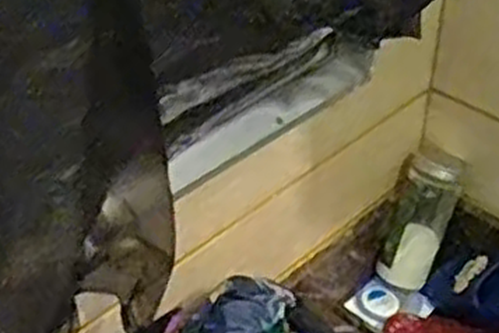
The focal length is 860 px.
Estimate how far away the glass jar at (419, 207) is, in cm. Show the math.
Opposite edges: (442, 150), (397, 289)
Real span: about 16.9 cm
Span in the image = sqrt((442 - 397)^2 + (289 - 150)^2) = 146 px
Depth = focal length * real span / span in the image = 860 * 16.9 / 146 = 99.5 cm
